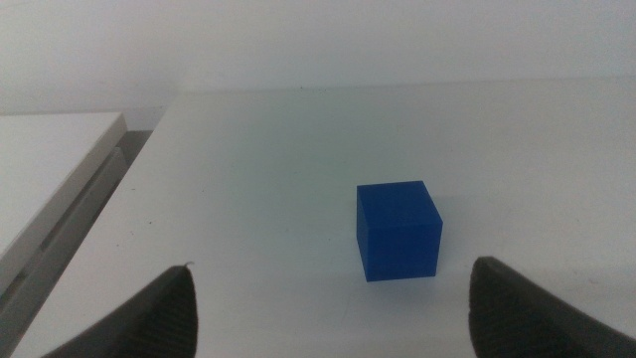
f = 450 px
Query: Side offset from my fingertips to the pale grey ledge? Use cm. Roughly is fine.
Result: left: 26 cm
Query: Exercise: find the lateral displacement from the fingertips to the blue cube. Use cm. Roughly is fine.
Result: right: 5 cm
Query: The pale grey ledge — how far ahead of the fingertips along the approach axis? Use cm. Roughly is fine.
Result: 31 cm
